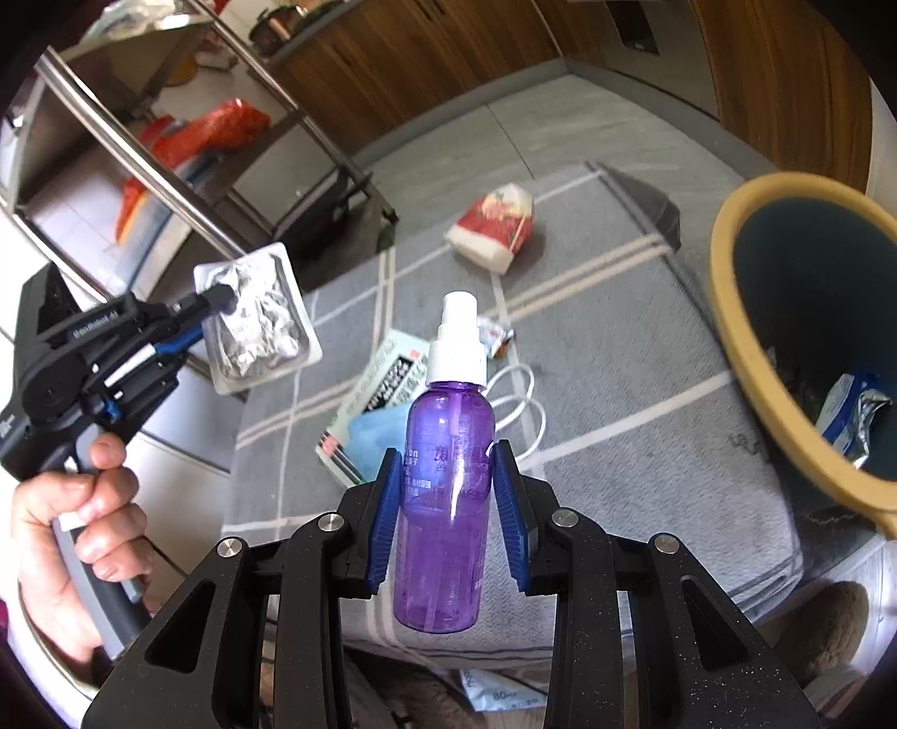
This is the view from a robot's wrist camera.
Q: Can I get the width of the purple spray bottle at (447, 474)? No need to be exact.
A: 3 centimeters.
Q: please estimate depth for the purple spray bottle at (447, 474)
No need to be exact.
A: 11 centimeters.
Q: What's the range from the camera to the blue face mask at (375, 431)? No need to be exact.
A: 21 centimeters.
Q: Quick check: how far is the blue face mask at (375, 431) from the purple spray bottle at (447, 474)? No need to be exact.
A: 11 centimeters.
